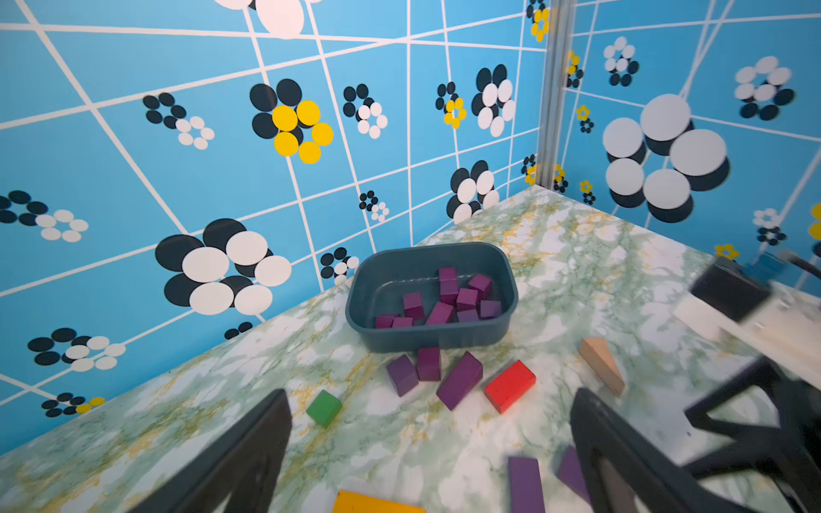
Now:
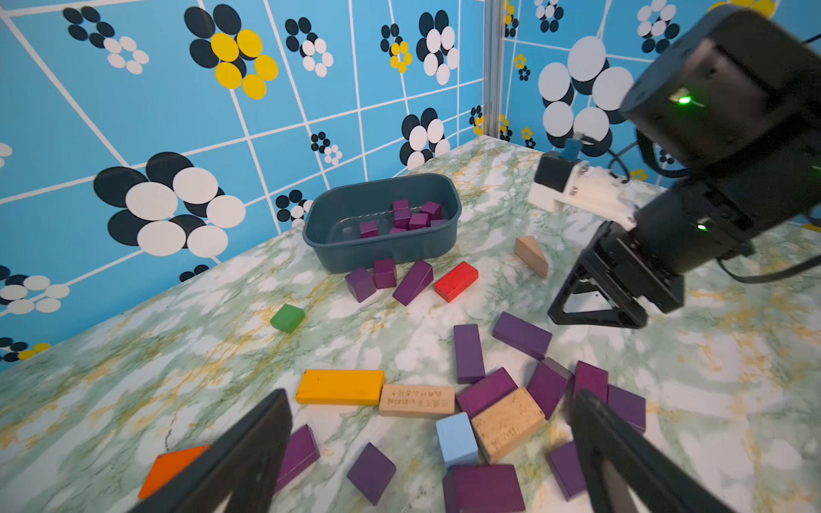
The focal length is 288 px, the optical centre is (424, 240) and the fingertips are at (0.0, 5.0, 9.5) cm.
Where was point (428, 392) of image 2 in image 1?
out of view
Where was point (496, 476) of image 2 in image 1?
out of view
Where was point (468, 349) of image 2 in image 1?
[526, 498]
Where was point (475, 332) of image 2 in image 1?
[535, 471]
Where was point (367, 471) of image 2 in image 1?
out of view
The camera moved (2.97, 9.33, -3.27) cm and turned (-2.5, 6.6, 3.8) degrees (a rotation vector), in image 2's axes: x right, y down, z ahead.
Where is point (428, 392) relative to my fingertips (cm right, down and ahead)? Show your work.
In image 1: out of view, so can't triangulate
Depth ≈ 29.3 cm
Right of the camera ≈ 0.5 cm
Down from the camera ≈ 14.5 cm
From the fingertips = (right, down, depth) − fingertips = (0.5, 14.5, 29.3) − (0.0, 5.0, 9.5) = (0.5, 9.5, 19.8) cm
Would the fingertips close on that exact spot? no
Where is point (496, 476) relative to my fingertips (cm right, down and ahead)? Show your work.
In image 1: out of view, so can't triangulate
Depth ≈ 23.9 cm
Right of the camera ≈ 6.0 cm
Down from the camera ≈ 18.4 cm
From the fingertips = (right, down, depth) − fingertips = (6.0, 18.4, 23.9) − (0.0, 5.0, 9.5) = (6.0, 13.4, 14.4) cm
Would the fingertips close on that exact spot? no
